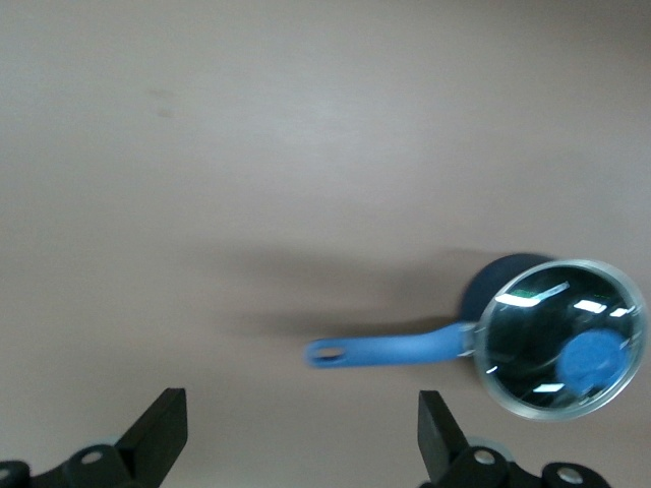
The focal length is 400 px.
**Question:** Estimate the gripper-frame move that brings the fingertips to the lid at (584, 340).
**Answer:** Right by 10.4 inches; down by 1.9 inches; forward by 8.7 inches

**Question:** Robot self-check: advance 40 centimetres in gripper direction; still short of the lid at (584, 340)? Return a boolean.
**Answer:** False

